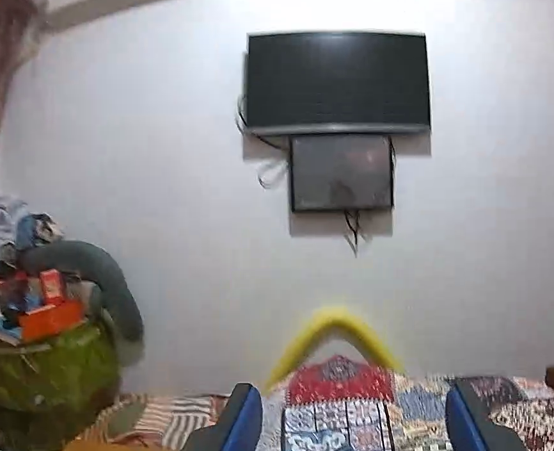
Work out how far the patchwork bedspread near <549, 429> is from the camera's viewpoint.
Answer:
0.53 m
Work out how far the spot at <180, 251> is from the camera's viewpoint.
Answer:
1.63 m
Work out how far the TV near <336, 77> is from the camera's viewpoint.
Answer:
1.48 m
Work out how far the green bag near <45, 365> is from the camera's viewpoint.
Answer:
1.22 m
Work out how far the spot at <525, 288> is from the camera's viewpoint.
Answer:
1.52 m
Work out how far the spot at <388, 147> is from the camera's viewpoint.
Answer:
1.47 m
